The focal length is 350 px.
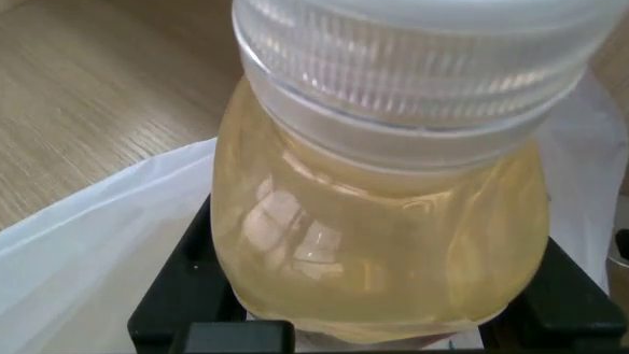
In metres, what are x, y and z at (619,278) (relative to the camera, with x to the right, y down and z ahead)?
(0.212, 0.070, 0.242)

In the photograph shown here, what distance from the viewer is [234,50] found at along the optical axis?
338mm

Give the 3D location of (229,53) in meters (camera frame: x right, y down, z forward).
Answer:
(-0.081, -0.119, 0.336)

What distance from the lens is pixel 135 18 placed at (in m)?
0.366

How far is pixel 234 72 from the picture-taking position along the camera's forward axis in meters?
0.323

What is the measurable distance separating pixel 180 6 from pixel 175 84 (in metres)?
0.114

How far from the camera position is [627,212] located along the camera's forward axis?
0.266 m

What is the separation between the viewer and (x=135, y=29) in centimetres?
35.8

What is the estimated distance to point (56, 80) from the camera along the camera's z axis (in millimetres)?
325

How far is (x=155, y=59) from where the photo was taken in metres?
0.335

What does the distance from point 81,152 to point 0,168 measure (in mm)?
62

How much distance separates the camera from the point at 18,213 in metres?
0.259

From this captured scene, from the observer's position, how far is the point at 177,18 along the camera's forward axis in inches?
14.30

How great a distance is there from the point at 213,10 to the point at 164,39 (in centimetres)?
6.1

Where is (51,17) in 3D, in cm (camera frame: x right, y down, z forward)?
(-28.1, -17.0, 37.1)
